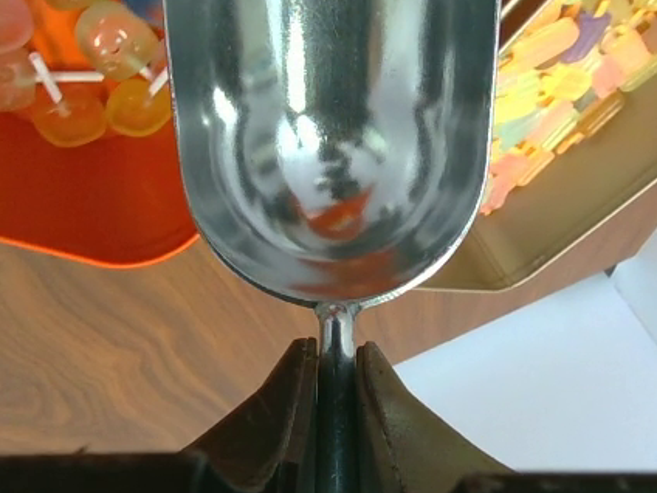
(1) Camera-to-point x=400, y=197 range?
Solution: 0.112 meters
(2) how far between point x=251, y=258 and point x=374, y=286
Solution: 0.023 meters
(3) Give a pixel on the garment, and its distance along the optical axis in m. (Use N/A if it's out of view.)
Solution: N/A
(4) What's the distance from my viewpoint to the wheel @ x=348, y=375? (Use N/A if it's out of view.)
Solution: N/A
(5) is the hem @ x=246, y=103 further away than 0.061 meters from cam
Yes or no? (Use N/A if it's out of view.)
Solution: N/A
